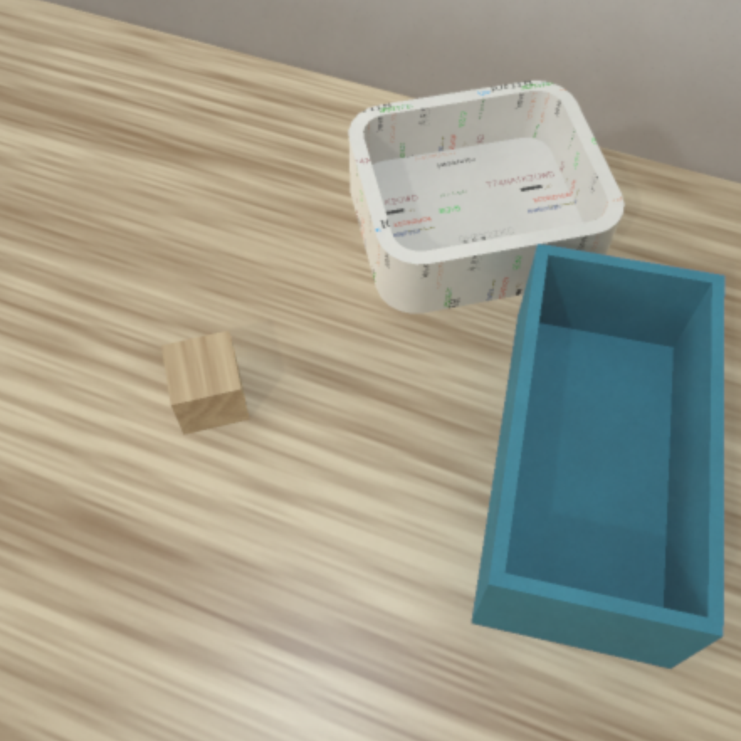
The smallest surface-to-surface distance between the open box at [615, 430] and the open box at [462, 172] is 10 millimeters.
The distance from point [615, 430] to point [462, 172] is 145 millimeters.
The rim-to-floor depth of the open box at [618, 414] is 48 millimeters.
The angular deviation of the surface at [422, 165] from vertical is 90°.
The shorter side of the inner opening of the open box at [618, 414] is 61 millimeters.
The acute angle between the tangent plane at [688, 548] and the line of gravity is 0°.
